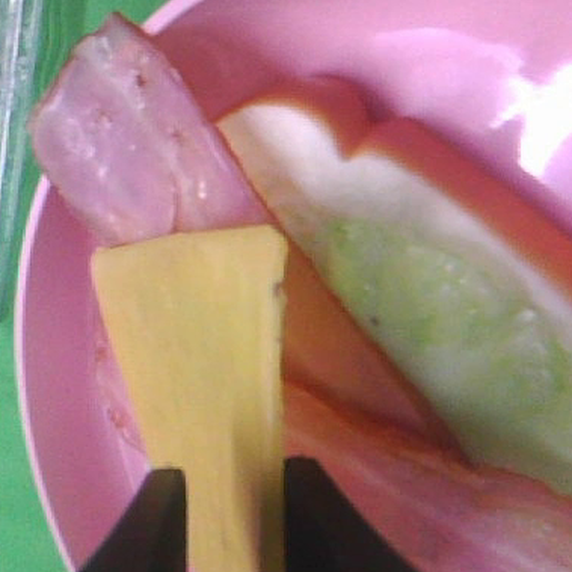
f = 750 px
Is the pink plate at x=569, y=86 to your left, gripper-wise?
Nope.
By how much should the gripper move forward to bring its tips level with the pink plate at x=569, y=86 in cm?
3.5 cm.
Using the camera on the wrist, should the hand be nudged up or down to point right at the pink plate at x=569, y=86?
Up.
